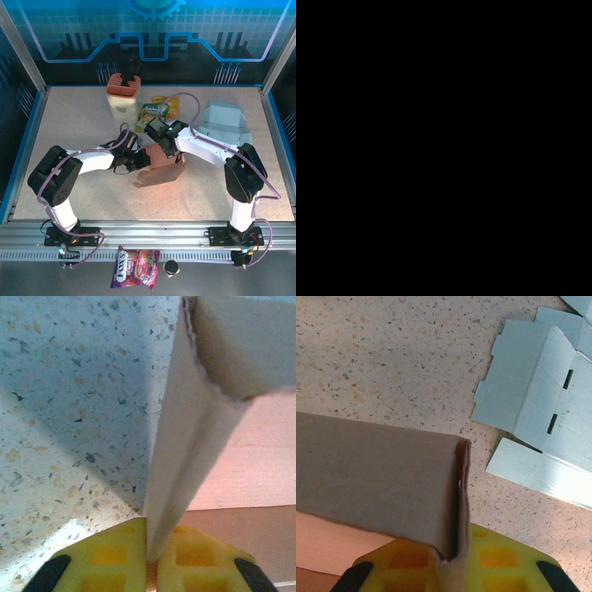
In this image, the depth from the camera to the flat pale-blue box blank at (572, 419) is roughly 233 mm.
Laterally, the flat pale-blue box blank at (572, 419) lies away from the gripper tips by 117 mm to the right.
